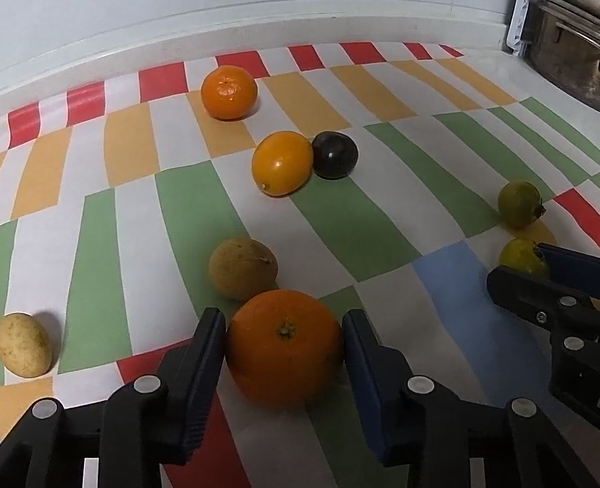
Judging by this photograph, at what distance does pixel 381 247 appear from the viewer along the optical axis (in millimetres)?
172

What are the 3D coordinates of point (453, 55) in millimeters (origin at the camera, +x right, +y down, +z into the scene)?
(193, -229, 366)

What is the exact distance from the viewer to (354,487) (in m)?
0.101

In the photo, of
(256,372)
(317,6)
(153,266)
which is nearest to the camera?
(256,372)

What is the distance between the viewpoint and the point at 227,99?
22.8cm

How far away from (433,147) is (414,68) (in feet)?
0.510

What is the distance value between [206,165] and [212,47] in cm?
16.1

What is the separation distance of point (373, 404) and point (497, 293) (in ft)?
0.325

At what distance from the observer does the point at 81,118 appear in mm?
253

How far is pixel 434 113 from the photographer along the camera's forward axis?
268 millimetres

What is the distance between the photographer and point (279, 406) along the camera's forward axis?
106mm

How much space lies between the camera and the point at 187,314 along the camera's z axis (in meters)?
0.144

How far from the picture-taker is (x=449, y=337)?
0.460 feet

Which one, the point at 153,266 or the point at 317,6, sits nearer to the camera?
the point at 153,266

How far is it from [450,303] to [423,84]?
24.5cm

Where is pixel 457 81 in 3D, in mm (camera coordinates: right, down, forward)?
(169, -168, 321)

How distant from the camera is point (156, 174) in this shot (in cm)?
20.3

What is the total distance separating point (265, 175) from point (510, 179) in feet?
0.559

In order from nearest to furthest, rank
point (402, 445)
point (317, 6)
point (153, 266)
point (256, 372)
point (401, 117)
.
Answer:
1. point (402, 445)
2. point (256, 372)
3. point (153, 266)
4. point (401, 117)
5. point (317, 6)

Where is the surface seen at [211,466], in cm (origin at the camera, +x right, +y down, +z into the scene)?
(-3.0, 7.8, 10.4)

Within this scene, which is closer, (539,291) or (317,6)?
(539,291)

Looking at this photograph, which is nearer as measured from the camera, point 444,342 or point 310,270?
point 444,342

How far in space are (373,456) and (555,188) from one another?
0.226 meters
